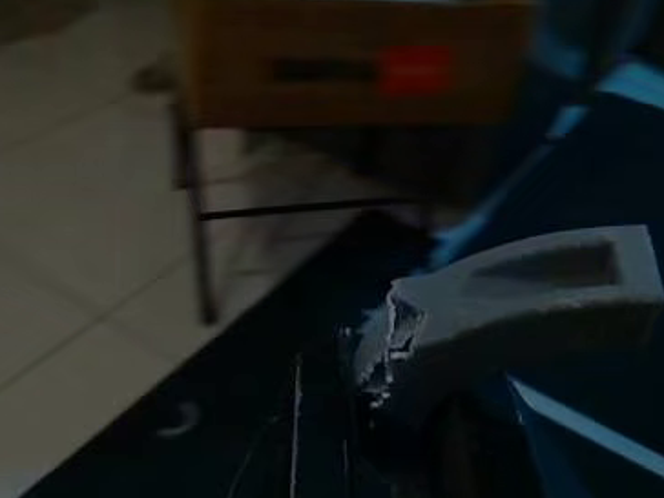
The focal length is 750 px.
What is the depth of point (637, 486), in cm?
99.0
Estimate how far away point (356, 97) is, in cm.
95.2
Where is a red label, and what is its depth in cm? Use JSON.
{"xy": [411, 68], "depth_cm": 94.4}
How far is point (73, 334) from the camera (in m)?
1.148
